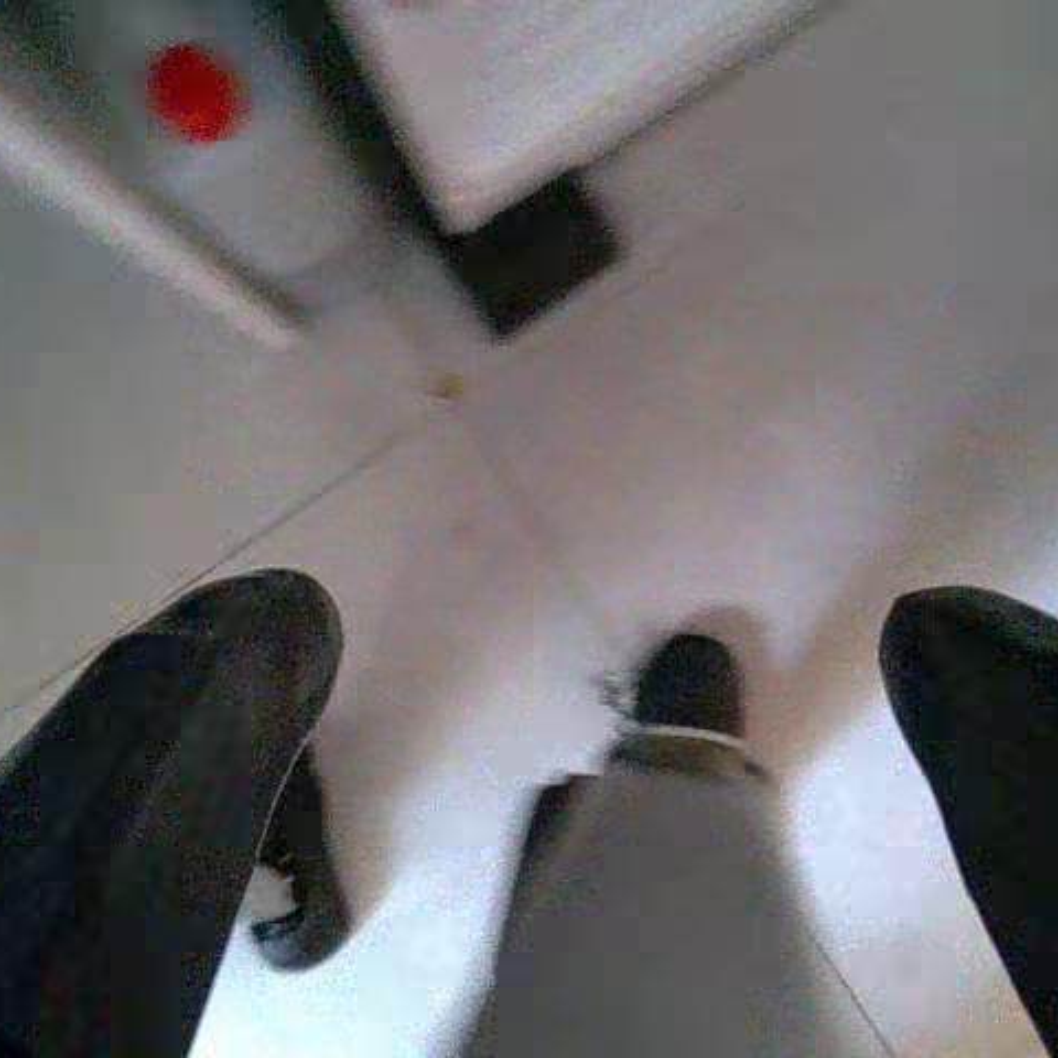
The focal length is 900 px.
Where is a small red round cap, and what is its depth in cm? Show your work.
Location: (192, 91)
Edges: (168, 130), (219, 61)
Size in pixels = √((219 − 168)² + (130 − 61)²) = 86 px
True size ≈ 4.0 cm
Depth = focal length × true size / size in pixels = 900 × 4.0 / 86 = 41.9 cm
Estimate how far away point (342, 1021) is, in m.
0.61
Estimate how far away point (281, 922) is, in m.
0.59
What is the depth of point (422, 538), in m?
0.64
